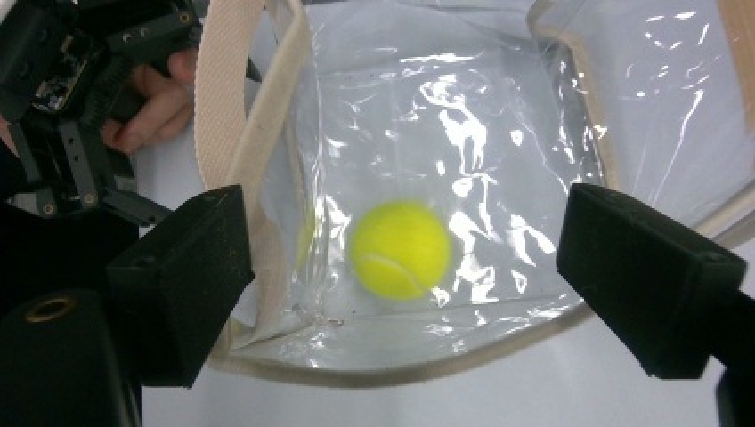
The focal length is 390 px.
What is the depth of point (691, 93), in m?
0.31
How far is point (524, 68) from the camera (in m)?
0.32
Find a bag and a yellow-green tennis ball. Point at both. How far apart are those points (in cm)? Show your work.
Bag: at (454, 105), depth ≈ 31.7 cm
Yellow-green tennis ball: at (399, 249), depth ≈ 29.0 cm
Offset in the image plane ≈ 12.5 cm
Depth offset = 31.7 - 29.0 = 2.7 cm
Total distance = √(offset in the image plane² + depth offset²) = √(12.5² + 2.7²) = 12.8 cm
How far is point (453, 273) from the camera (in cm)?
29.6
